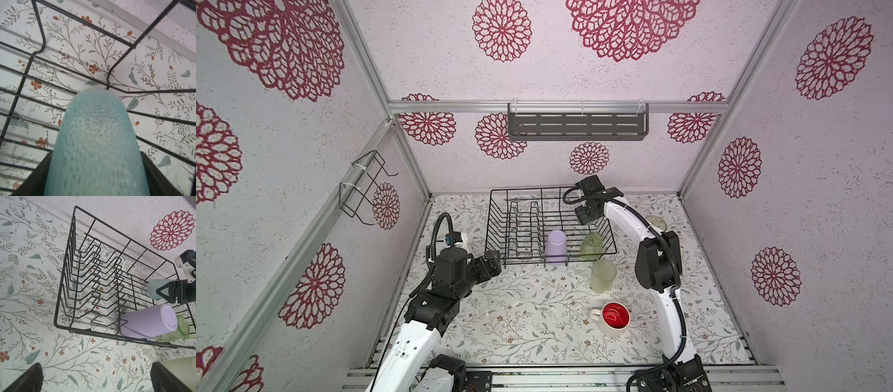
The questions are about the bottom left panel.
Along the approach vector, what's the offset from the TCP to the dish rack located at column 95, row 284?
approximately 33.1 cm
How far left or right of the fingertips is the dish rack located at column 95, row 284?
0.8 cm to the left
